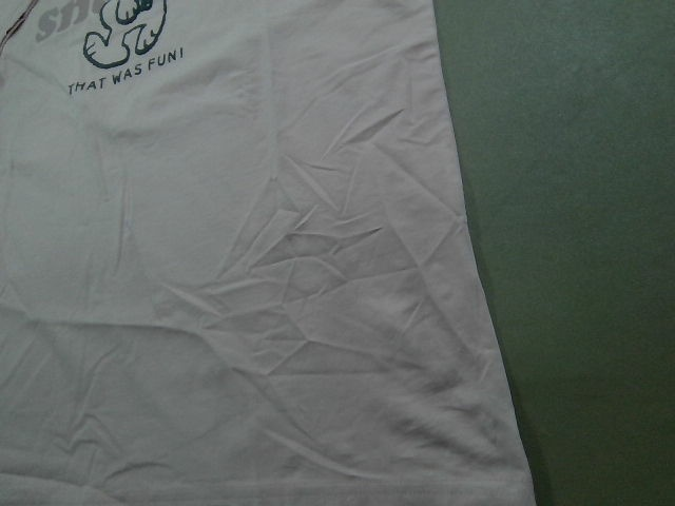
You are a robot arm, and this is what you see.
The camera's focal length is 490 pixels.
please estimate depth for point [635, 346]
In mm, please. Roughly 223 millimetres from the viewpoint.
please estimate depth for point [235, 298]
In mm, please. Roughly 301 millimetres from the viewpoint.
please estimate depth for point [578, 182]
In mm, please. Roughly 250 millimetres from the viewpoint.
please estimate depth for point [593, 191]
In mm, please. Roughly 246 millimetres from the viewpoint.
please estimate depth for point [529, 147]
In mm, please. Roughly 263 millimetres from the viewpoint.
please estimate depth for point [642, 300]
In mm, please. Roughly 226 millimetres from the viewpoint.
